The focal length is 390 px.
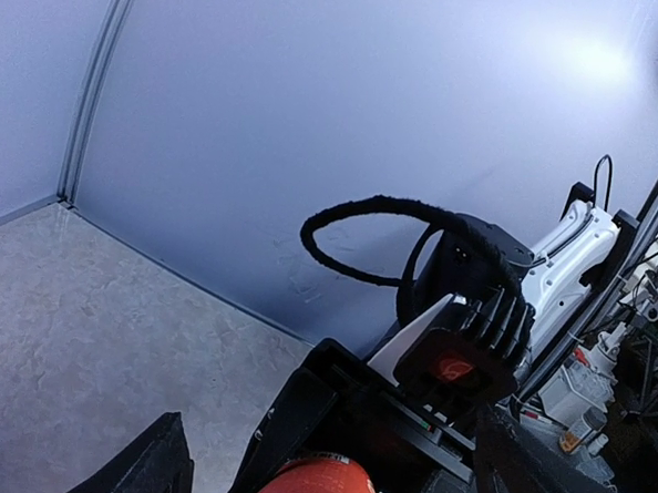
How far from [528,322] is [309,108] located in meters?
0.544

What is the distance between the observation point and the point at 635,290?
0.654 metres

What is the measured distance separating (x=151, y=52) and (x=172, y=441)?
687 mm

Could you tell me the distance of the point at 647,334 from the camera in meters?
2.901

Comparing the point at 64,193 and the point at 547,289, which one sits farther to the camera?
the point at 64,193

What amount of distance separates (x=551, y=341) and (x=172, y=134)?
2.664 feet

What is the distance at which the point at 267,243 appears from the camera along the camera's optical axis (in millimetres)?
678

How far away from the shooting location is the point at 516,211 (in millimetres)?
602

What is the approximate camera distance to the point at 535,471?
62mm

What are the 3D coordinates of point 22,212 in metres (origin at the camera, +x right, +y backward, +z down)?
(-0.551, -0.553, -0.059)

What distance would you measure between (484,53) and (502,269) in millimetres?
535

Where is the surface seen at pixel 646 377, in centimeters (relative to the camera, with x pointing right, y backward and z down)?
(302.3, -272.5, 126.0)

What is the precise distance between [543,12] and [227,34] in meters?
0.515

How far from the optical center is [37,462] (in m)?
0.259

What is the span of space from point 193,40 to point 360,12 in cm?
28.0

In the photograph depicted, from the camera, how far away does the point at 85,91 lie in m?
0.588

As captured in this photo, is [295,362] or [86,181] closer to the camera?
[295,362]

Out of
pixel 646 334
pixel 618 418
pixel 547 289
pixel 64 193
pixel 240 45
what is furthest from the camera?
pixel 646 334

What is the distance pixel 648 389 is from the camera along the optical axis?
8.619ft

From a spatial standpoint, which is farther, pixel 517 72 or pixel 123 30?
pixel 123 30

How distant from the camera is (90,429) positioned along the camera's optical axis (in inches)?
12.82

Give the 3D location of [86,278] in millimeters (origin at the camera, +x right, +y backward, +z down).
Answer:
(-362, -508, 49)

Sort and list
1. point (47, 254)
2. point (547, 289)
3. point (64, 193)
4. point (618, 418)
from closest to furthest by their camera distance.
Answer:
point (547, 289) → point (47, 254) → point (64, 193) → point (618, 418)
